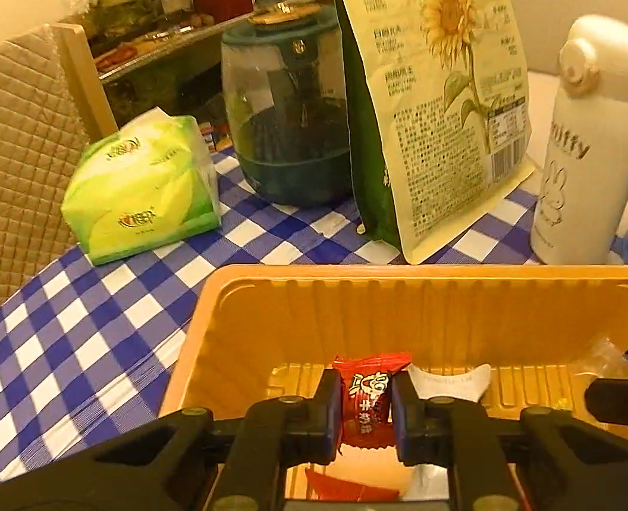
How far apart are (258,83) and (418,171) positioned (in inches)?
5.34

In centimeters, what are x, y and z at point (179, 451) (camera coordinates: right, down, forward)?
(-2.6, 3.7, 7.6)

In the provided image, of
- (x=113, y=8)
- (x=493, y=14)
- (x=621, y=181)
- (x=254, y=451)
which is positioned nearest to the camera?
(x=254, y=451)

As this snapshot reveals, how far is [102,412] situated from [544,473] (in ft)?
0.97

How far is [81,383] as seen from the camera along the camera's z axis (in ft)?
0.97

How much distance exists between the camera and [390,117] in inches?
11.09

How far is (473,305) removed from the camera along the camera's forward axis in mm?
237

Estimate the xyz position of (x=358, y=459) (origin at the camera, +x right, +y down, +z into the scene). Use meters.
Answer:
(0.023, 0.115, 0.233)

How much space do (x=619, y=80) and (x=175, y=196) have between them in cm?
33.1

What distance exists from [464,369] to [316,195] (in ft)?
0.64

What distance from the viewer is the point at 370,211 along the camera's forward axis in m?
0.34

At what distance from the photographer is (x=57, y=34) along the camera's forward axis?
681mm

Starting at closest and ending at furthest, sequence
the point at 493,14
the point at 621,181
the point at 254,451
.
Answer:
the point at 254,451
the point at 621,181
the point at 493,14

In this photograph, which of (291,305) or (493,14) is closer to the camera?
(291,305)

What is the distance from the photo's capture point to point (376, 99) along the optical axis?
27.2 centimetres

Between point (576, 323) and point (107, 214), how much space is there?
0.36 m

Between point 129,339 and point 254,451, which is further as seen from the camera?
point 129,339

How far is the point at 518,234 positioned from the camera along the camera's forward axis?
0.34m

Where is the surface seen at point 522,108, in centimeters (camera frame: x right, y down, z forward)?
(18.6, -13.6, 35.6)

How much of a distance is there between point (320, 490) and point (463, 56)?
0.32 meters

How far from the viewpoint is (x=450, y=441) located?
8.5 centimetres

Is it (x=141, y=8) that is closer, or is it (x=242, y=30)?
(x=242, y=30)

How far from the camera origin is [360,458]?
0.23 meters
